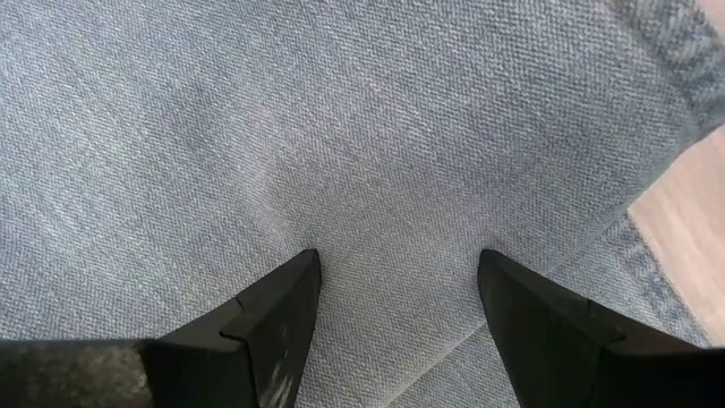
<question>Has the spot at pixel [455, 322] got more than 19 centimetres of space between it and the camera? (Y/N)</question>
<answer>N</answer>
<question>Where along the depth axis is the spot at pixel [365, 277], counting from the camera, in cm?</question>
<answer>10.9 centimetres</answer>
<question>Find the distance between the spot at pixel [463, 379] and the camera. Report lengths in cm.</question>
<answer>11.1 centimetres</answer>
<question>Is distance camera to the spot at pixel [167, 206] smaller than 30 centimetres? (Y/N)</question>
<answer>Y</answer>
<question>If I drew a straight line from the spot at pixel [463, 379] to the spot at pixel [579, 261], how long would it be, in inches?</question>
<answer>1.9 inches</answer>
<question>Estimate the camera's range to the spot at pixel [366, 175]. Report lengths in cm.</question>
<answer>10.7 centimetres</answer>
